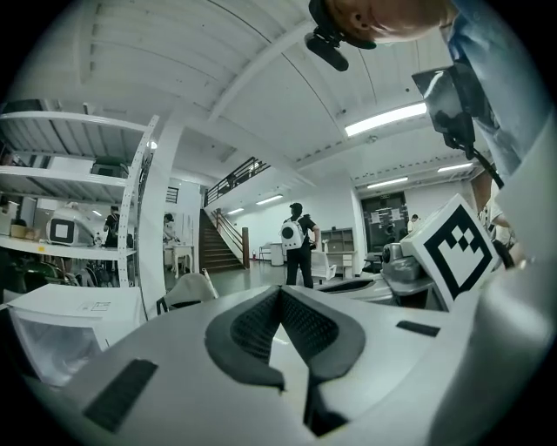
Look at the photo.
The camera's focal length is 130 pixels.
Range to the point at [378, 125] (metres)? No need to be exact. Leave out the unit.
=> 1.2
Range to the point at [373, 244] (metres)? No need to be exact. Leave out the unit.
=> 4.6
Range to the point at [273, 158] (metres)? No need to be exact. Leave out the unit.
=> 2.4
Range to the point at [250, 273] (metres)? No need to be exact. Leave out the unit.
=> 3.2
Range to the point at [257, 165] (metres)? No need to be exact. Leave out the unit.
=> 4.1
